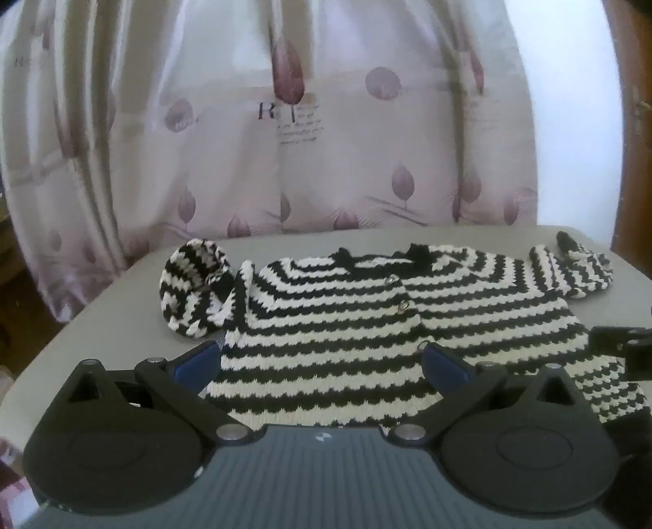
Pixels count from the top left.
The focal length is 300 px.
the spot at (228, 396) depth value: 26 centimetres
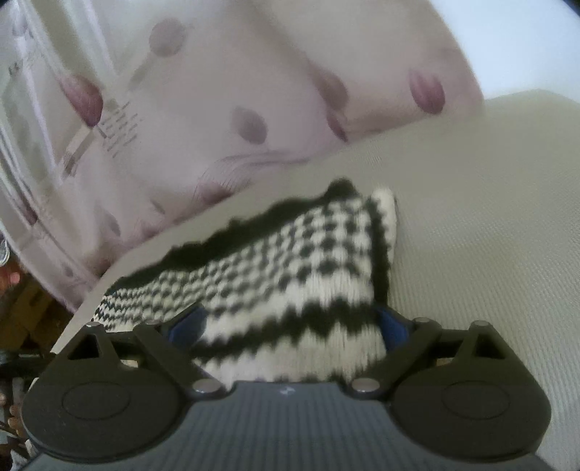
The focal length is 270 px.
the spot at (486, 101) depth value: 31 centimetres
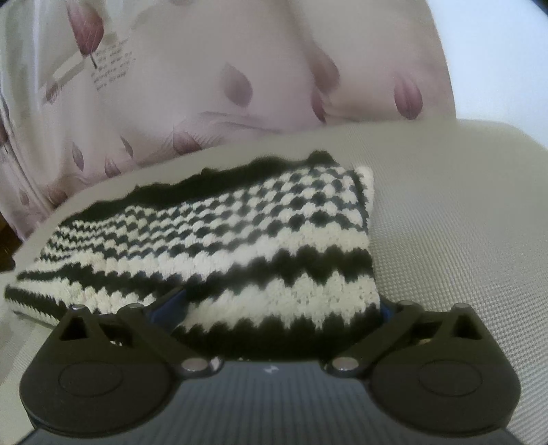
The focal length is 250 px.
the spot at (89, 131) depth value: 52 centimetres
